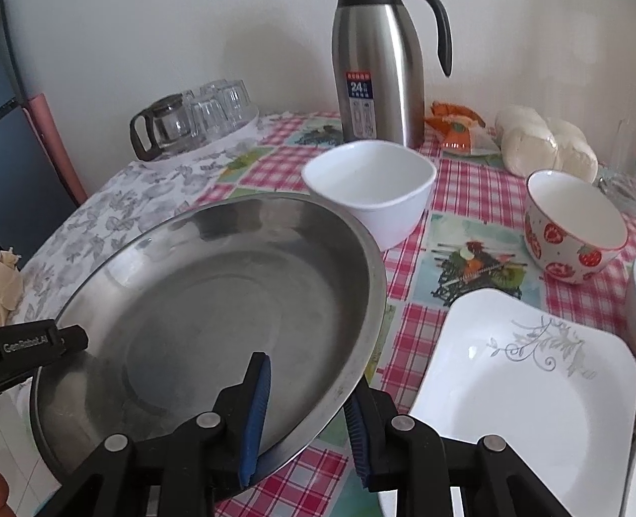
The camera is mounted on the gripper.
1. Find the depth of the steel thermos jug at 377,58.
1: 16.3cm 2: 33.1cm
2
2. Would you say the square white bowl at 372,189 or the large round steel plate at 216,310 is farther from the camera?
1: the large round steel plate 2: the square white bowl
2
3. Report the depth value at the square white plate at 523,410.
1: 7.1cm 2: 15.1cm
2
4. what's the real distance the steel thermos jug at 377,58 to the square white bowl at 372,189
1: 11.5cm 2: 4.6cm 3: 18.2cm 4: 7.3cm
3
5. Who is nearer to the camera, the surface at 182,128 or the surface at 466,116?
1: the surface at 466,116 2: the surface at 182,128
1
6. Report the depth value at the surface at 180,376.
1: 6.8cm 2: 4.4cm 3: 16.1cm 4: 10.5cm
3
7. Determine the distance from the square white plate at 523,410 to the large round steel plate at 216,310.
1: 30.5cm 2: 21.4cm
2
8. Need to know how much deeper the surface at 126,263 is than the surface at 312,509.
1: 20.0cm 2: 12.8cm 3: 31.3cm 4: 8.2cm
4
